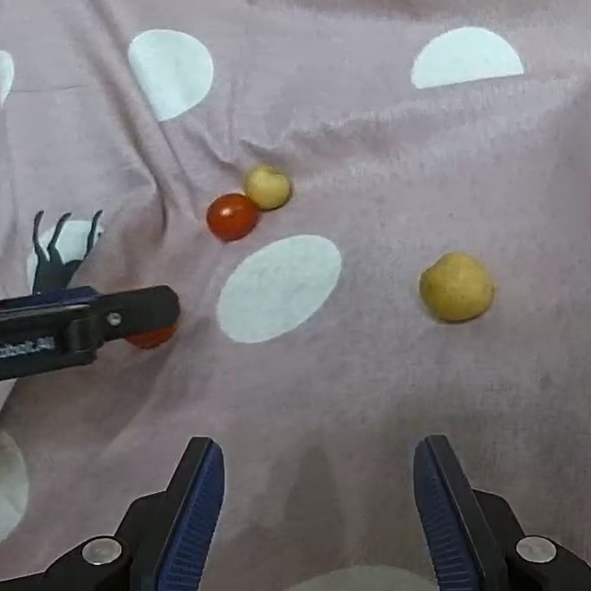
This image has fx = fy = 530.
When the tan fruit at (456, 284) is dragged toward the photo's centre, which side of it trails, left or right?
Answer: Right
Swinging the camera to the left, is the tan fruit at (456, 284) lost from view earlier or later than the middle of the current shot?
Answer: Earlier
